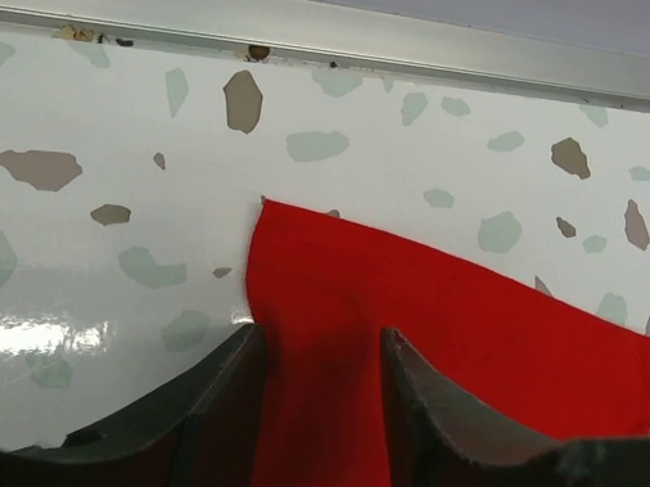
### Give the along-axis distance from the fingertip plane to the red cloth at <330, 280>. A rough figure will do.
0.02 m.

